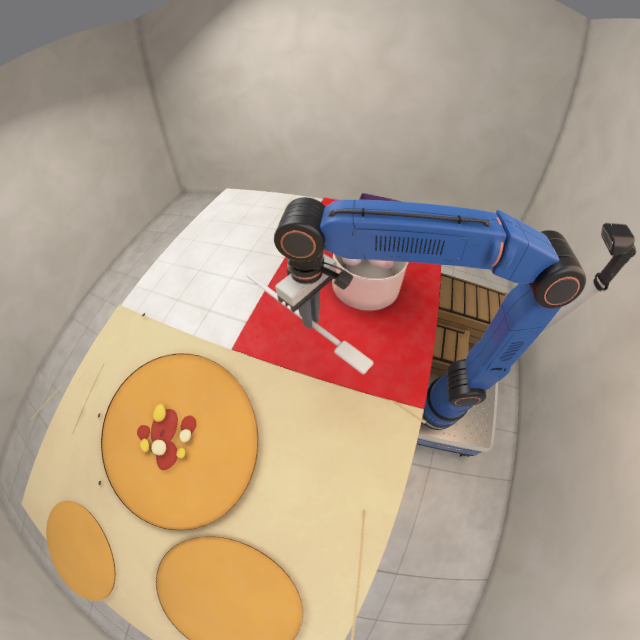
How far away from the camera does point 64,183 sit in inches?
53.66

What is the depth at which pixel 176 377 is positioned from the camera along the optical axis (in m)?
0.751

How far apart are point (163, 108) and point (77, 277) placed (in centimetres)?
187.8

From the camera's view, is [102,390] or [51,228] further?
[51,228]

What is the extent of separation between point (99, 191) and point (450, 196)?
10.150ft

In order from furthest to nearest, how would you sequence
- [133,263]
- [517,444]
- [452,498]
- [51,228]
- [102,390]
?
[133,263] → [51,228] → [517,444] → [452,498] → [102,390]

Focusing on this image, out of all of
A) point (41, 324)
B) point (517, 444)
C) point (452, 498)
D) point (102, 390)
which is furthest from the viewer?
point (41, 324)

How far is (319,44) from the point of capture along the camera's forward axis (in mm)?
1241

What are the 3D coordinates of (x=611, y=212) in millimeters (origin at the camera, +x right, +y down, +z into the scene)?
(1405, -518, 711)

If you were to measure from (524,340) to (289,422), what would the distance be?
63.6cm

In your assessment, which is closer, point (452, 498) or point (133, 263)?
point (452, 498)

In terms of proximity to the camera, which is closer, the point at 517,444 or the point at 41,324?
the point at 517,444

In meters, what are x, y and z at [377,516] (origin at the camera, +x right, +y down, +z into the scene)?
(0.142, 0.485, 0.549)

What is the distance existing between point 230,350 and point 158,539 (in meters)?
0.625

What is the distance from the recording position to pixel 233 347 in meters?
0.825

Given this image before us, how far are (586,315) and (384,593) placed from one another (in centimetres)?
168.5

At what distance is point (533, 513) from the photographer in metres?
0.799

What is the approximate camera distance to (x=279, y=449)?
0.656 m

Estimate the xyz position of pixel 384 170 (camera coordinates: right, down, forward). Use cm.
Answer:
(52.6, -122.0, 198.1)

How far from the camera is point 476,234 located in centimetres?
35.4

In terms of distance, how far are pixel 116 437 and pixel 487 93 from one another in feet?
8.597

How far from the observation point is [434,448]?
3.807 feet

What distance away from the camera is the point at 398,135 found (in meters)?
1.691
